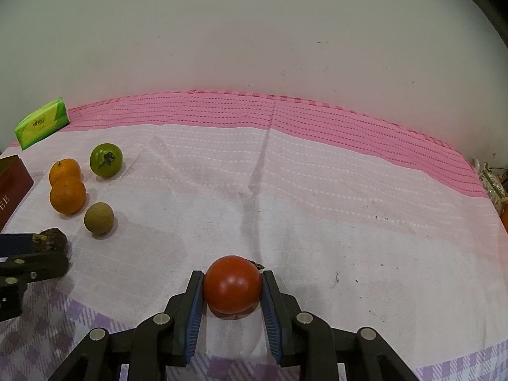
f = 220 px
Which way must the camera pan, left or right, for the green tomato near (106, 159) to arrive at the middle of the frame? left
Seen from the camera, does reaching the green tomato near (106, 159) from its left put the hand between the red tomato near (231, 281) and the green tomato near (106, 159)? no
